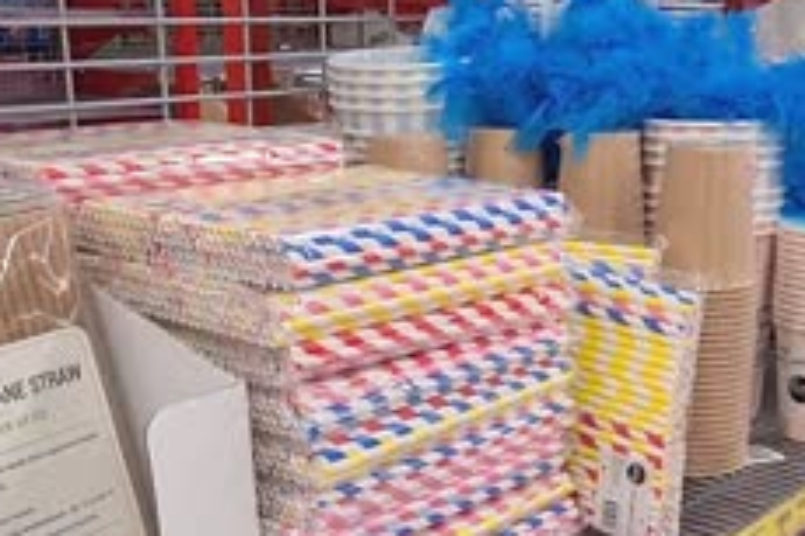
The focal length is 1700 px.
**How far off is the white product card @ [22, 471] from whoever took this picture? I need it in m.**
The white product card @ [22, 471] sits about 0.705 m away.

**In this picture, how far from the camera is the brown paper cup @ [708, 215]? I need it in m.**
About 0.946 m from the camera.

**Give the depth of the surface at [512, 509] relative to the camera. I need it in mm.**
Its depth is about 862 mm.

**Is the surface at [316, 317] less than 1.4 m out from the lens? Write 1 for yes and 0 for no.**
1

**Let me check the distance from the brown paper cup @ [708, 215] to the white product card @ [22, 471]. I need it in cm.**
Close to 42.0 cm.

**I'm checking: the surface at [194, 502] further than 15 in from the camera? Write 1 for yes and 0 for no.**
1

